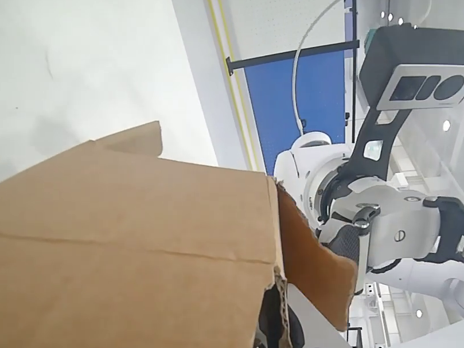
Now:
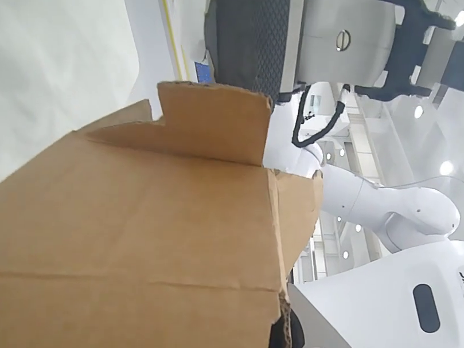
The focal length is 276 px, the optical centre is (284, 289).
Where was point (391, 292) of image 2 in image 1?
out of view
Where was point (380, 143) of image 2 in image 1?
hidden
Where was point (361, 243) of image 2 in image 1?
[436, 301]
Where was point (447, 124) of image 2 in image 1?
out of view
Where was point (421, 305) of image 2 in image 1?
out of view
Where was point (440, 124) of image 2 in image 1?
out of view
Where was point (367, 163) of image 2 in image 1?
hidden
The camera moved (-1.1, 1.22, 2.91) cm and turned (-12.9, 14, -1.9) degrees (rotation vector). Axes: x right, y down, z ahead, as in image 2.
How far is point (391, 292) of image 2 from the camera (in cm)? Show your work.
Same point in image 1: out of view, so can't triangulate
Depth: about 38.9 cm
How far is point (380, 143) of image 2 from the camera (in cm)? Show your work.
Same point in image 1: hidden, so can't triangulate
Depth: about 563.6 cm
